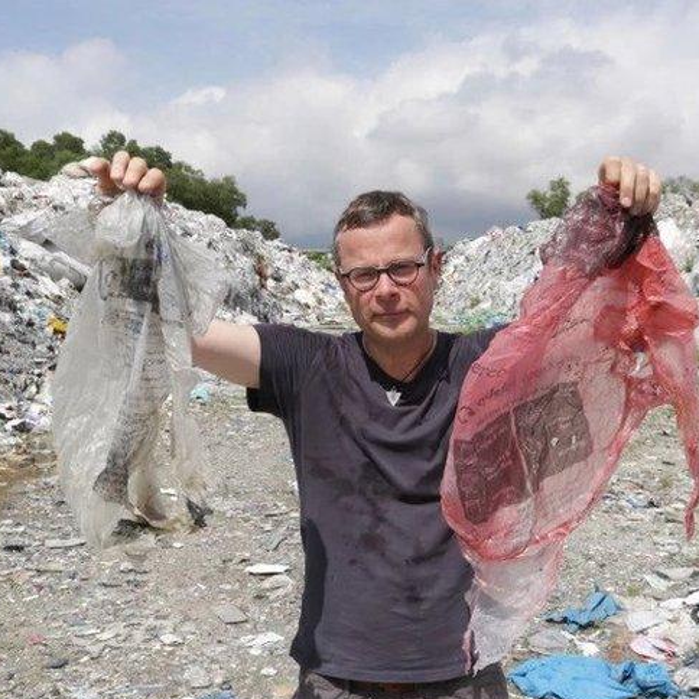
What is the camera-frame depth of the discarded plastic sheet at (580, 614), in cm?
401.2
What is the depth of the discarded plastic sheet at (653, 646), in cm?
371.5
